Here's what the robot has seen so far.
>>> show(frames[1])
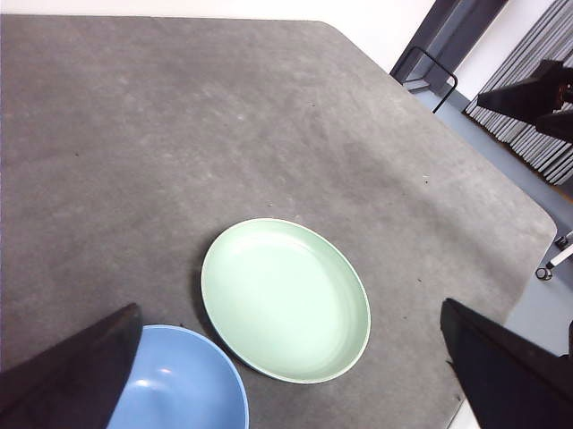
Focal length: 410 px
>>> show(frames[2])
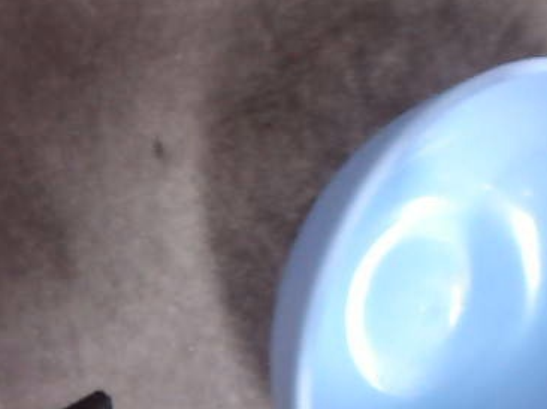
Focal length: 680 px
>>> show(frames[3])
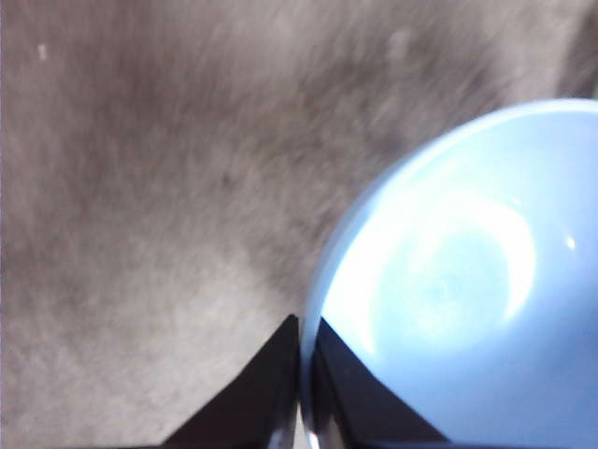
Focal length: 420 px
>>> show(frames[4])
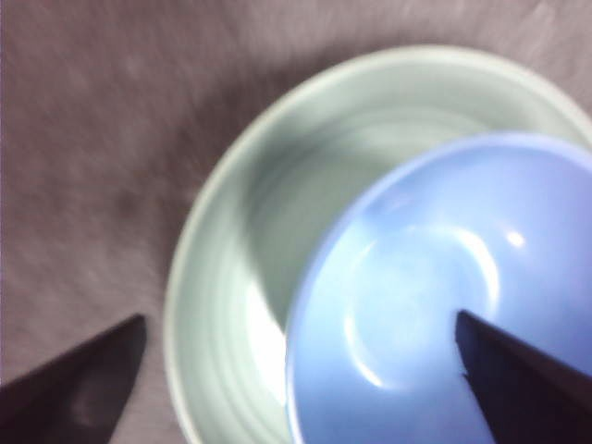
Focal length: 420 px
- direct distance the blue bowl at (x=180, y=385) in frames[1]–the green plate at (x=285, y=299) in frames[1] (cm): 15
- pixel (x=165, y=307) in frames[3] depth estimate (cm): 15
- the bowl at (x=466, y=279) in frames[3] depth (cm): 18
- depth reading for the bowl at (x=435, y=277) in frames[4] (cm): 18
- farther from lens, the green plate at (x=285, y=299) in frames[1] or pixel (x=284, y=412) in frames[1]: green plate at (x=285, y=299) in frames[1]
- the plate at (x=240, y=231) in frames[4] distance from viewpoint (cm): 16
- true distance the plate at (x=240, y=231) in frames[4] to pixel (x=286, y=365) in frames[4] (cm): 5
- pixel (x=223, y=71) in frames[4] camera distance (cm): 16
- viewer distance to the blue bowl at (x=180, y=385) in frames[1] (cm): 35
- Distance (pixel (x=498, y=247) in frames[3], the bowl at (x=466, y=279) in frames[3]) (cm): 2
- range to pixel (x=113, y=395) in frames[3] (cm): 14
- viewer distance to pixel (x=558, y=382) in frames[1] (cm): 8
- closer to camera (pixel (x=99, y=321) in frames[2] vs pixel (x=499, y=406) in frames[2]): pixel (x=99, y=321) in frames[2]
